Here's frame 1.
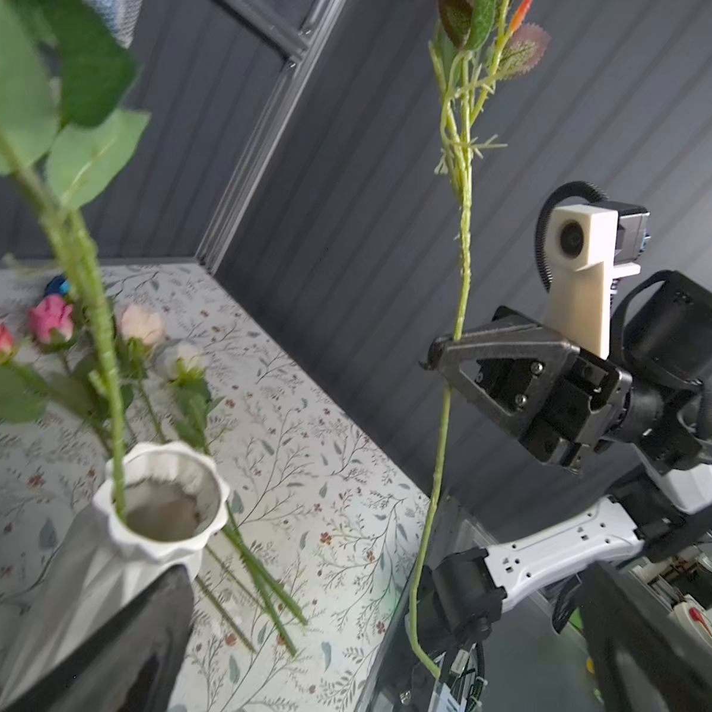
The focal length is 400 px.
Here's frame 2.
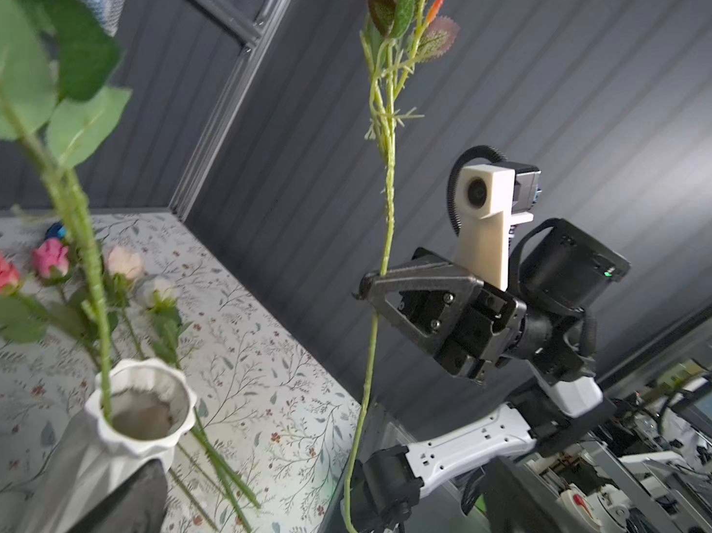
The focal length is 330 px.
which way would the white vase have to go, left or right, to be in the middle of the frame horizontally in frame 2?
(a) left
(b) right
b
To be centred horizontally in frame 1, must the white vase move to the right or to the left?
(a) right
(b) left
a
